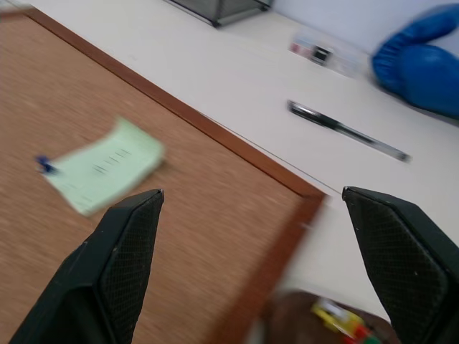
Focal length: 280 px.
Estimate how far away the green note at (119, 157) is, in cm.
21.2
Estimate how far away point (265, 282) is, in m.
0.174
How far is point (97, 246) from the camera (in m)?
0.065
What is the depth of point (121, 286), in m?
0.066
